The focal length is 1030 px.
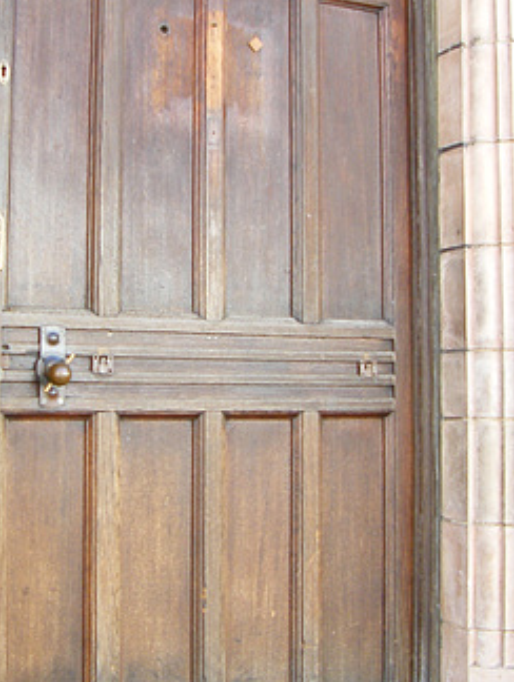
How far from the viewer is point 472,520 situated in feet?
10.5

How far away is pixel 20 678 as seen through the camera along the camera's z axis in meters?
2.82

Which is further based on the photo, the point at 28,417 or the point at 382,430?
the point at 382,430

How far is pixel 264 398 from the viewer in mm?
3149

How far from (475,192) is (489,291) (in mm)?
315

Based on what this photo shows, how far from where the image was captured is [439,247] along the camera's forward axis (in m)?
3.36

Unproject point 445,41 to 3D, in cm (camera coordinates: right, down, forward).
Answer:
(61, -98, 335)

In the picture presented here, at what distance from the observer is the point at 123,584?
9.70 ft

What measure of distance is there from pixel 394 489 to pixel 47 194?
1.44 meters

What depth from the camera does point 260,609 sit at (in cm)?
315

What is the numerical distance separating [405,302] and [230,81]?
91cm

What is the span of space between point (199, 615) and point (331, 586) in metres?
0.46

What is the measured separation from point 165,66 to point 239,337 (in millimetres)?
851

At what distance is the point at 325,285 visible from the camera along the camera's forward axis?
328 cm

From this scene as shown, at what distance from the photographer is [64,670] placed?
9.45 ft

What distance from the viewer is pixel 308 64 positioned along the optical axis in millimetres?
3268

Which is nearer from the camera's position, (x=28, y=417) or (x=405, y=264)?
(x=28, y=417)

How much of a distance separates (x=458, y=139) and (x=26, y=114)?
1.35 metres

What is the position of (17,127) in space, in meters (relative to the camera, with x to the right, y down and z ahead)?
(-0.68, -0.60, 2.87)

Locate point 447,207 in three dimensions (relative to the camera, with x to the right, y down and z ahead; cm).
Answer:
(61, -43, 333)
